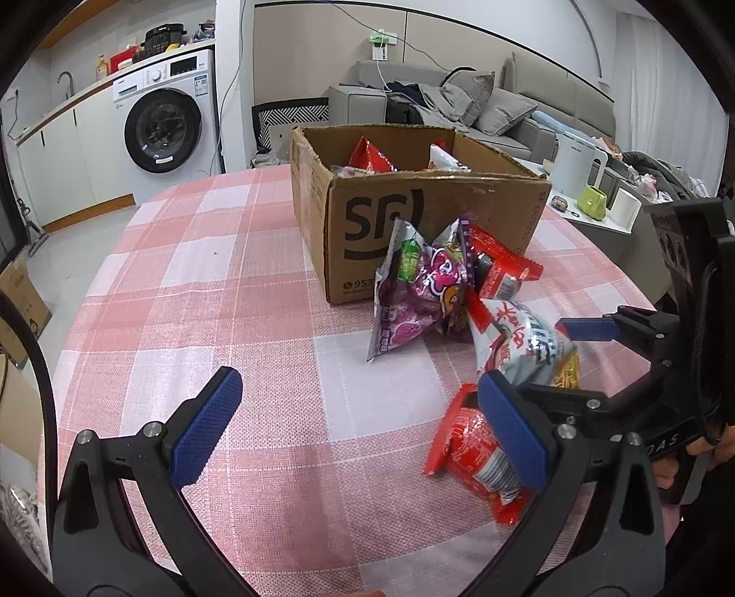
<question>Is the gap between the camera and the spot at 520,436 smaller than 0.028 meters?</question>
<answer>No</answer>
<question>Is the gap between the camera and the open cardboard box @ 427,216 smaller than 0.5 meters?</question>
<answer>Yes</answer>
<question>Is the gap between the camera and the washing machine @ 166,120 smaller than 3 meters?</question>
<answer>Yes</answer>
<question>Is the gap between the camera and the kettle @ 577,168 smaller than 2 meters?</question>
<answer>Yes</answer>
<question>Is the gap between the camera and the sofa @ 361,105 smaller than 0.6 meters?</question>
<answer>No</answer>
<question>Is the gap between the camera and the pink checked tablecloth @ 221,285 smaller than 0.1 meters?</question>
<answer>No</answer>
